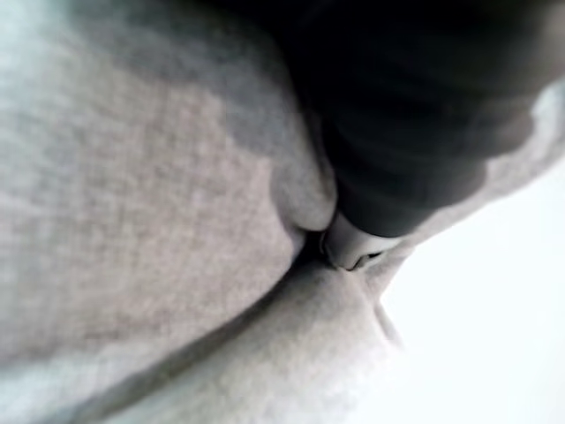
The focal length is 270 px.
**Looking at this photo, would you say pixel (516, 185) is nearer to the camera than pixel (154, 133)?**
no

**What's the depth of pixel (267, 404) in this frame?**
75 mm

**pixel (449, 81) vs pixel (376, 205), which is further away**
pixel (376, 205)

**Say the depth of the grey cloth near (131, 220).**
54 mm

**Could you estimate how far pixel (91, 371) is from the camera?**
61 mm

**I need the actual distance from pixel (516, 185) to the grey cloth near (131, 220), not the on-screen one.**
102 mm

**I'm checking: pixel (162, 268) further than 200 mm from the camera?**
no

